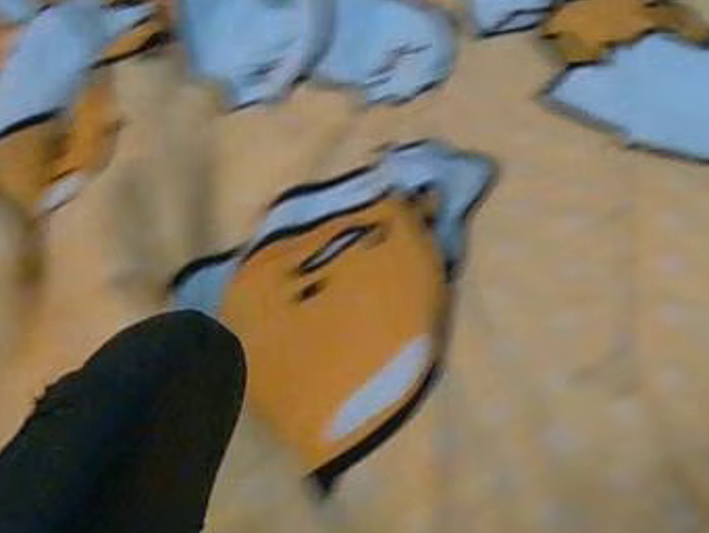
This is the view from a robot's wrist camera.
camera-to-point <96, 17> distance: 53.6 centimeters
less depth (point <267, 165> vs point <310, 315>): point <310, 315>
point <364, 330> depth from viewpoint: 33.8 centimeters
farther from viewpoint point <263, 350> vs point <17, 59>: point <17, 59>
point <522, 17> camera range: 50.5 centimeters
